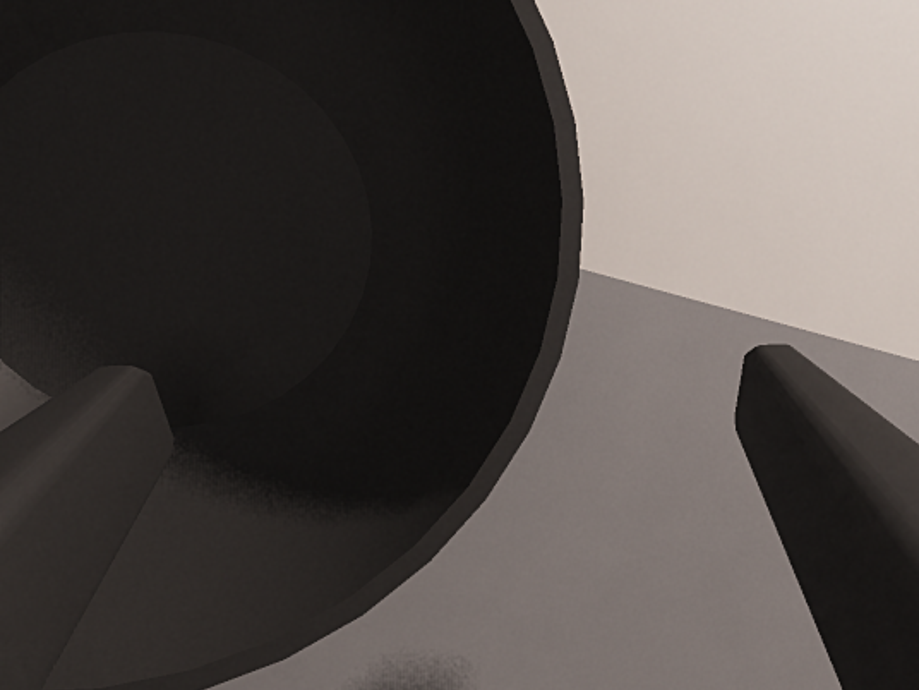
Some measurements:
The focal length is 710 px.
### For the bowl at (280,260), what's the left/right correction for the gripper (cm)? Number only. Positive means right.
-3.1

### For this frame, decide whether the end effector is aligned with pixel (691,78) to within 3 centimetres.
no

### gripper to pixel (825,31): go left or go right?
right

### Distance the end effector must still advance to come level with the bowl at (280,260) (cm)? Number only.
2.6

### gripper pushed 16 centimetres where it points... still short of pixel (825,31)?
no

